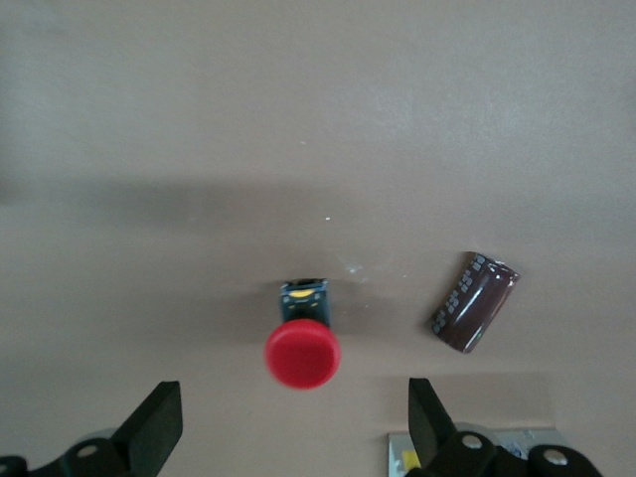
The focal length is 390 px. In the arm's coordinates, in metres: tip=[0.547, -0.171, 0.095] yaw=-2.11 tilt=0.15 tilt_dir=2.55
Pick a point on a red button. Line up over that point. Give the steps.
Red button: at (303, 348)
Spot straight below the gripper: (301, 348)
Offset right in the picture ≈ 0.001 m
Offset up in the picture ≈ 0.001 m
Picture right, in the arm's axes = (cos(yaw), sin(yaw)) = (cos(-2.11), sin(-2.11)) = (-0.513, -0.858)
Picture up, in the arm's axes = (-sin(yaw), cos(yaw)) = (0.858, -0.513)
Move = offset right × picture right + offset up × picture up = 0.001 × (-0.513, -0.858) + 0.001 × (0.858, -0.513) = (0.000, -0.001) m
New position = tip + move = (0.547, -0.171) + (0.000, -0.001) = (0.547, -0.172) m
Distance to move = √(0.000² + (-0.001)²) = 0.001 m
Already lined up (within 0.02 m)? 0.001 < 0.02, so yes
